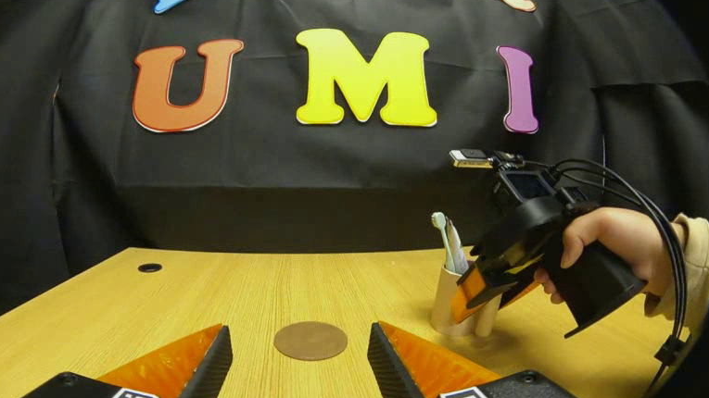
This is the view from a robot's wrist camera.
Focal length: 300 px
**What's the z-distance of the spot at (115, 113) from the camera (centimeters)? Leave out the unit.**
52.4

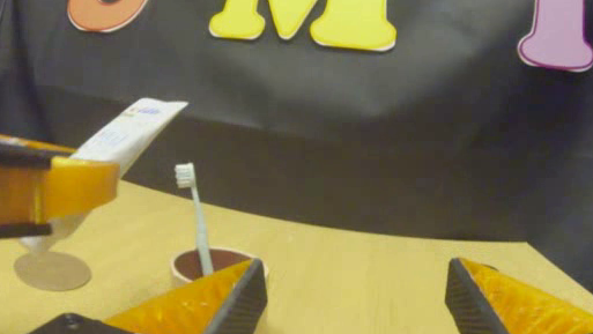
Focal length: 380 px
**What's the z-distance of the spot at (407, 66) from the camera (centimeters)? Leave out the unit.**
57.0

